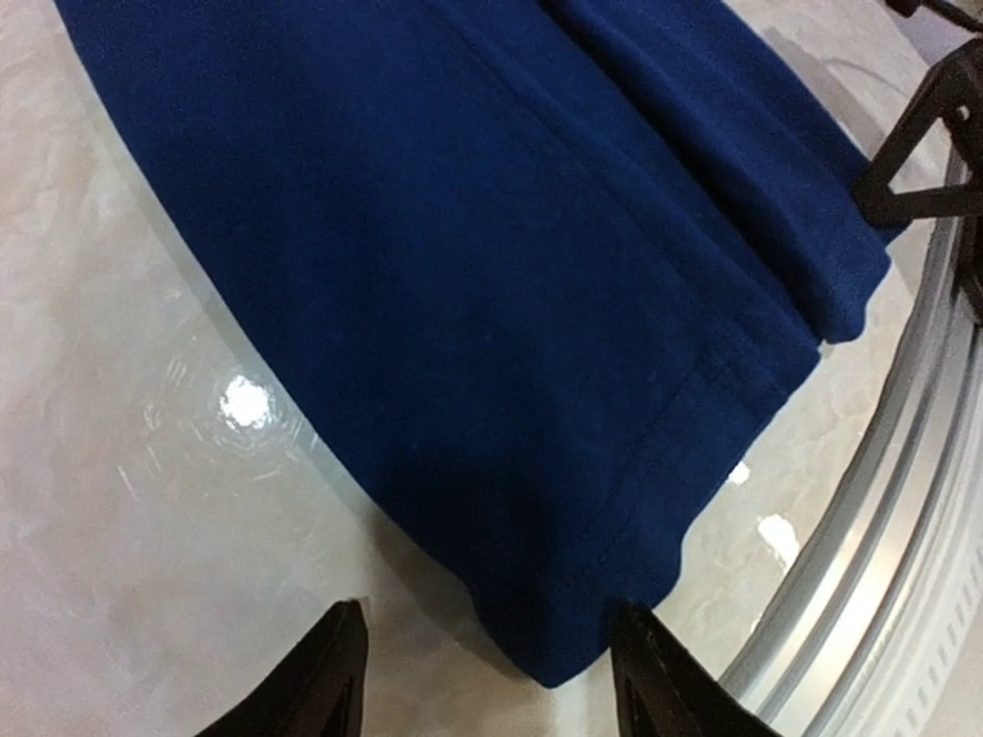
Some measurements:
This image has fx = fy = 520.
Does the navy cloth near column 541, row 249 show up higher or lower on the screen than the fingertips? higher
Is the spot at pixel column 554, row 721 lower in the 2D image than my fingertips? yes
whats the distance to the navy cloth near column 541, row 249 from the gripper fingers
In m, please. about 0.088 metres
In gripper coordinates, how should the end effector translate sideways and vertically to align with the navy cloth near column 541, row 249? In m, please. 0.013 metres to the right, then 0.059 metres up
